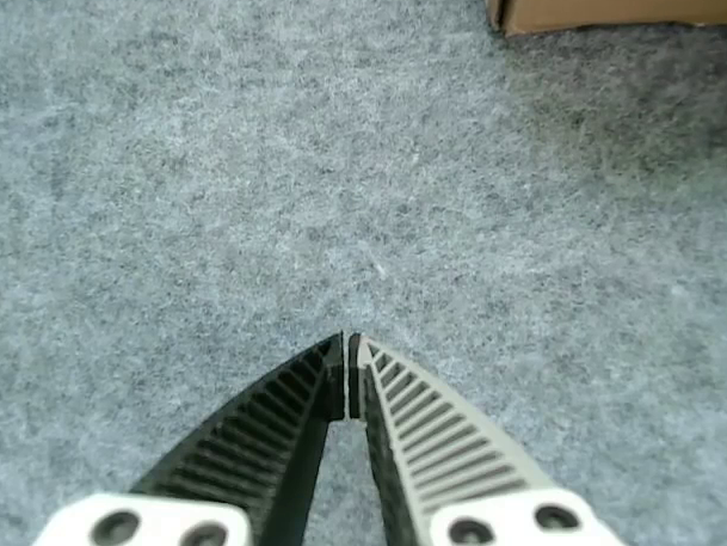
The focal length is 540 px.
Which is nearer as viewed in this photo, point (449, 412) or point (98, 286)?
point (449, 412)

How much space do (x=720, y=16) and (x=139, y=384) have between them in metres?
0.179

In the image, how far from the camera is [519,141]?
0.464 feet

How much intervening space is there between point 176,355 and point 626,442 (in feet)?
0.382

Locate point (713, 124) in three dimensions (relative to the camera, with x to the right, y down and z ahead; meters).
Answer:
(0.089, -0.038, 0.136)

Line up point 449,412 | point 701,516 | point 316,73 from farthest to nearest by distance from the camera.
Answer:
point 316,73 → point 701,516 → point 449,412

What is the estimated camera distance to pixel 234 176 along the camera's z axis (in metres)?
0.150

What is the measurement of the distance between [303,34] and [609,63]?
83mm

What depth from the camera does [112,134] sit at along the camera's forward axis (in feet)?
0.511

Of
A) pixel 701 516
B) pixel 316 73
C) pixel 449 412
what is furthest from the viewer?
pixel 316 73

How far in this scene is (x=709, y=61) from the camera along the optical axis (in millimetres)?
138

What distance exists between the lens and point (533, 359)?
5.32 inches

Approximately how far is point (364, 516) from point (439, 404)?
0.054 m

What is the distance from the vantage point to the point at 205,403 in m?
0.144

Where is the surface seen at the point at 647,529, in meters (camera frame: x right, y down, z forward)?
(0.067, 0.061, 0.128)

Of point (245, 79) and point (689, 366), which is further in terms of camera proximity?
point (245, 79)

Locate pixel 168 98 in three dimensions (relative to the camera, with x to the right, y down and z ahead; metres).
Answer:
(-0.056, -0.050, 0.155)

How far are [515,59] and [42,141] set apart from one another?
5.37 inches

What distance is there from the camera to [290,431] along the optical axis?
98mm

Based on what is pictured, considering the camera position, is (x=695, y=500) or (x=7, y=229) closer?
(x=695, y=500)

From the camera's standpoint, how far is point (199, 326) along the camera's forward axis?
14.6 cm

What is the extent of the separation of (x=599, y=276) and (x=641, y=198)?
0.074ft

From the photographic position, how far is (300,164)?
14.8 cm
